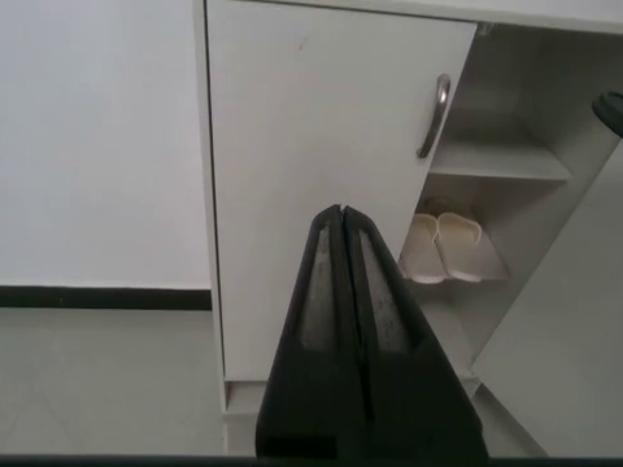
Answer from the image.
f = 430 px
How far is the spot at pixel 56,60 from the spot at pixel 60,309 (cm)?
about 60.1 cm

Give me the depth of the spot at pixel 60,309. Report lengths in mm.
about 996 mm

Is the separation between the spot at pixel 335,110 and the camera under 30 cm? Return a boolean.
false

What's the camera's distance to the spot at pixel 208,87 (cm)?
about 40.2 cm

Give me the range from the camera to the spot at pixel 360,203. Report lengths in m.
about 0.522 m

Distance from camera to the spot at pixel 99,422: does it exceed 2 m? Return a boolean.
false

